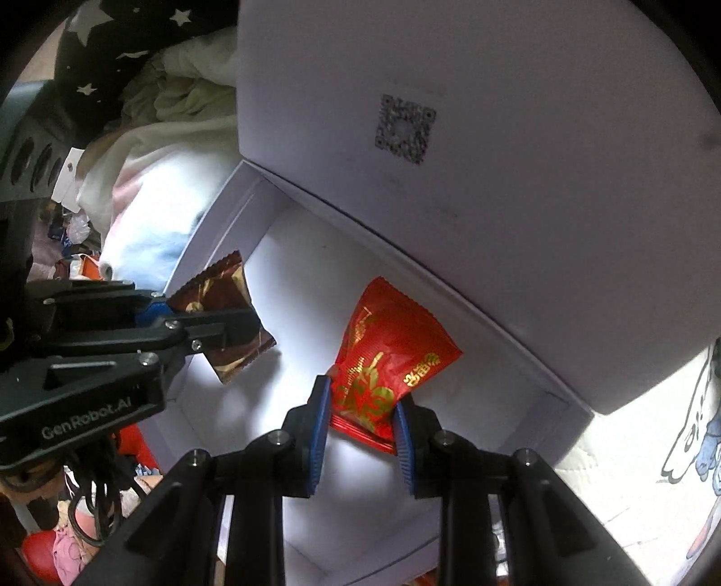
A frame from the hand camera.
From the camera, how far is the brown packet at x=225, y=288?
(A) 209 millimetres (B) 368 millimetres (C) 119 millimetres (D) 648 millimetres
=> (C)
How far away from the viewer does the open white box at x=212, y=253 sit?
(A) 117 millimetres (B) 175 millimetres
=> (B)
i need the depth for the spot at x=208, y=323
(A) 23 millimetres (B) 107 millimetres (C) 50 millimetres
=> (B)
